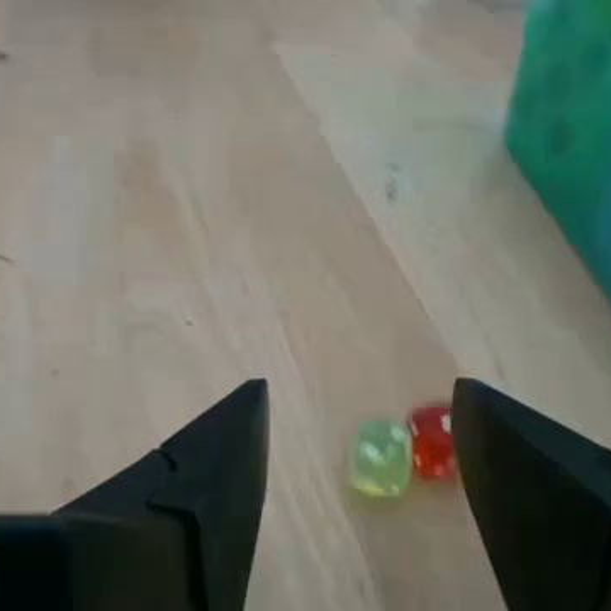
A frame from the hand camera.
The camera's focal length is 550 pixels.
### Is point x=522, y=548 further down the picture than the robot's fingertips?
Yes.

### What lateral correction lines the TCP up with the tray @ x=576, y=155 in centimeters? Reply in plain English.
9.1 cm to the right, approximately.

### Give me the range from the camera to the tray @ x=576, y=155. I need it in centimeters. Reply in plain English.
20.8 cm, roughly.

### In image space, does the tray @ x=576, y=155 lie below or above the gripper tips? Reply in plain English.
The tray @ x=576, y=155 appears above the gripper tips in the 2D image.

